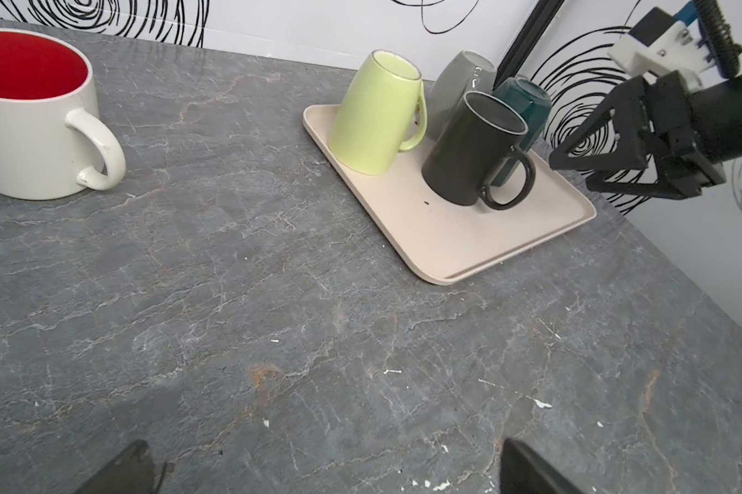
Is it false that the light green mug is closer to the camera than the white handle?
1: no
2: yes
-> 2
If the lens is focused on the white handle, should I tell the photographer to turn the focus farther or nearer to sharpen the light green mug?
1: farther
2: nearer
-> 1
Suppose another picture is butted against this photo's left edge. Is the white handle nearer that shared border than the opposite edge?
1: yes
2: no
-> 1
Seen by the camera, which item is not farther left, the light green mug or the white handle?
1: the light green mug
2: the white handle
-> 1
Nudging the light green mug sideways with fingers on its left side in the camera's view: away from the gripper or toward the gripper?
1: toward the gripper
2: away from the gripper
-> 2
